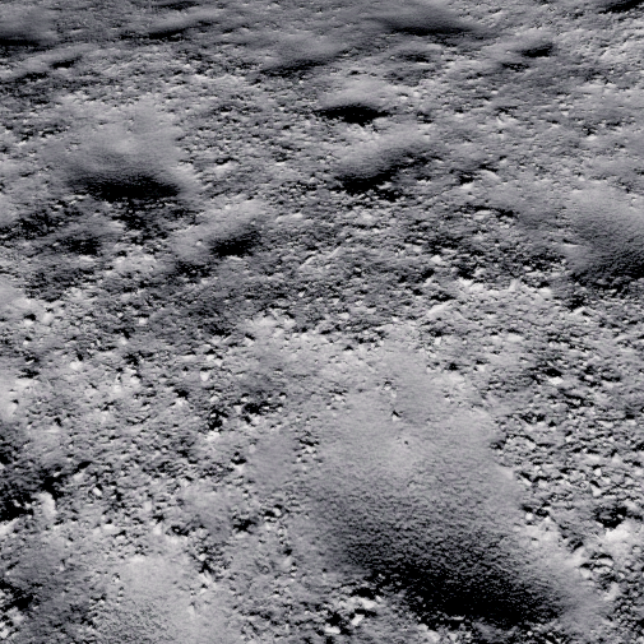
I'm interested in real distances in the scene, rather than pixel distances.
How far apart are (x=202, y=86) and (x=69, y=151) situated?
1.64 m

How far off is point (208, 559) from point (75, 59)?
20.2 feet

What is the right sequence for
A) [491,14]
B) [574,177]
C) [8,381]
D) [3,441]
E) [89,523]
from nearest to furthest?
[89,523] → [3,441] → [8,381] → [574,177] → [491,14]

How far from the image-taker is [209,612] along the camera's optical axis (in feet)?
7.59

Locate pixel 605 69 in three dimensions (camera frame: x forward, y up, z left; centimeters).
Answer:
(410, 271, -303)

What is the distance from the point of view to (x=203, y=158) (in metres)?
4.10

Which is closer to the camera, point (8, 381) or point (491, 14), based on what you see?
point (8, 381)

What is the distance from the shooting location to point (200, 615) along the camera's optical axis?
2314mm

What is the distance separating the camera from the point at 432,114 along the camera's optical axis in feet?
13.4

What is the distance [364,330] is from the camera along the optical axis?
2.94 m

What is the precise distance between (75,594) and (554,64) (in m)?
6.17

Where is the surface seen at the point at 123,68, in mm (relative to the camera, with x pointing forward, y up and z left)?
(5069, 3218, 2506)

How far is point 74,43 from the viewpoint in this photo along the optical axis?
5550 mm

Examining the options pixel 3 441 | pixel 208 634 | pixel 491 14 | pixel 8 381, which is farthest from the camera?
pixel 491 14

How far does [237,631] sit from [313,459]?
36.3 inches

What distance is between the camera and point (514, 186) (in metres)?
3.43

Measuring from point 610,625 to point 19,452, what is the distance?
3590 mm

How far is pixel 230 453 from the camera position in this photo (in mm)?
2676

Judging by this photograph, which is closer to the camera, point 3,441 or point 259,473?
point 259,473

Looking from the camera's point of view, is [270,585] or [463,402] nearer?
[270,585]

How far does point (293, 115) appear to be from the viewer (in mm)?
4293

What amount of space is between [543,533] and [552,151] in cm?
317

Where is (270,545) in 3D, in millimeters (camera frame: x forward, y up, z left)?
(2417, -1262, 285)
